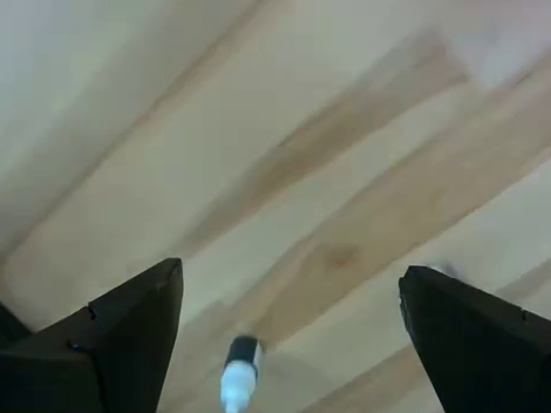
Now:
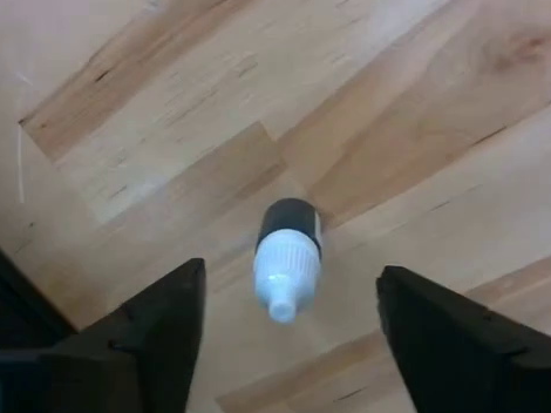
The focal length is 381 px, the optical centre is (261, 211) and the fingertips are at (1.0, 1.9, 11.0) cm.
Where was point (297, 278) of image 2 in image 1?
[240, 393]
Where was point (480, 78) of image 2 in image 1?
[328, 269]
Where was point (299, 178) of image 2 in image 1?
[246, 325]
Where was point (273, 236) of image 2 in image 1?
[231, 364]
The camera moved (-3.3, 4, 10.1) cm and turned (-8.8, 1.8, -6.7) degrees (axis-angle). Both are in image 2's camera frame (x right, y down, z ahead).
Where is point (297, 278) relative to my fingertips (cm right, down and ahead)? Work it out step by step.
Match in image 1: (240, 393)
Lens distortion: small
With the camera's turn undone = (240, 393) rotated by (8.8, -1.8, 6.7) degrees = (213, 322)
Shift in x = 213 − 297 = -84 px
Pixels from centre = 213 − 261 = -48 px
Depth = (focal length × move right − pixels from centre × move ahead) ÷ shift = (381 × (-3.3) − (-48) × 10.1) ÷ (-84) = (-1257.3 − (-484.8)) ÷ (-84) = -772.5 ÷ (-84) = 9.2 cm
Right of the camera = (x − centre x) × depth ÷ focal length = (297 − 261) × 9.2 ÷ 381 = 0.9 cm
Down from the camera = (y − centre y) × depth ÷ focal length = (278 − 211) × 9.2 ÷ 381 = 1.6 cm
From the fingertips = (right, down, depth) − fingertips = (0.9, 1.6, 9.2) − (1.0, 1.9, 11.0) = (-0.1, -0.3, -1.8) cm
Is that point where the fingertips would close? yes
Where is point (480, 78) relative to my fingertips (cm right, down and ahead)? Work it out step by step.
Match in image 1: (328, 269)
Lens distortion: small
With the camera's turn undone = (328, 269) rotated by (8.8, -1.8, 6.7) degrees = (311, 217)
Shift in x = 311 − 480 = -169 px
Pixels from centre = 311 − 261 = 50 px
Depth = (focal length × move right − pixels from centre × move ahead) ÷ shift = (381 × (-3.3) − 50 × 10.1) ÷ (-169) = (-1257.3 − 505) ÷ (-169) = -1762.3 ÷ (-169) = 10.4 cm
Right of the camera = (x − centre x) × depth ÷ focal length = (480 − 261) × 10.4 ÷ 381 = 6.0 cm
Down from the camera = (y − centre y) × depth ÷ focal length = (78 − 211) × 10.4 ÷ 381 = -3.6 cm
From the fingertips = (right, down, depth) − fingertips = (6.0, -3.6, 10.4) − (1.0, 1.9, 11.0) = (5.0, -5.5, -0.6) cm
Is that point where the fingertips would close? no
